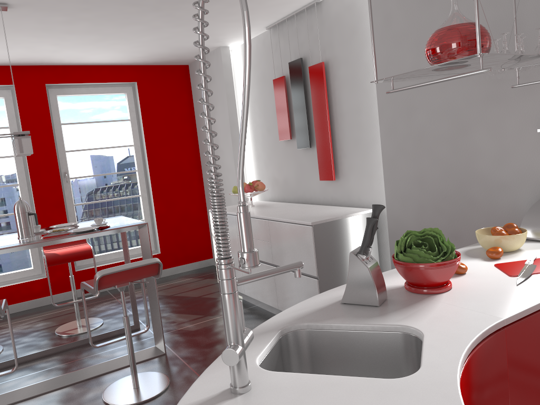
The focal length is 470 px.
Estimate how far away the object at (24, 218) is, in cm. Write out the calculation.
Edge pixels: (20, 196), (27, 238)
Physical size: about 29.6 cm
Size in pixels = sqrt((27 - 20)^2 + (238 - 196)^2) = 43 px
Depth = focal length * physical size / size in pixels = 470 * 29.6 / 43 = 323.5 cm
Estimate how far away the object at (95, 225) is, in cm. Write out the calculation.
Edge pixels: (90, 225), (107, 224)
Physical size: about 13.1 cm
Size in pixels = sqrt((107 - 90)^2 + (225 - 224)^2) = 17 px
Depth = focal length * physical size / size in pixels = 470 * 13.1 / 17 = 362.2 cm
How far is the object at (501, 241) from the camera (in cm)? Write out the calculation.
Edge pixels: (476, 236), (526, 238)
Physical size: about 21.8 cm
Size in pixels = sqrt((526 - 476)^2 + (238 - 236)^2) = 50 px
Depth = focal length * physical size / size in pixels = 470 * 21.8 / 50 = 204.9 cm
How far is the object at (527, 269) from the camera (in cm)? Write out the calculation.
Edge pixels: (533, 256), (517, 285)
Physical size: about 12.0 cm
Size in pixels = sqrt((533 - 517)^2 + (285 - 256)^2) = 33 px
Depth = focal length * physical size / size in pixels = 470 * 12.0 / 33 = 170.9 cm
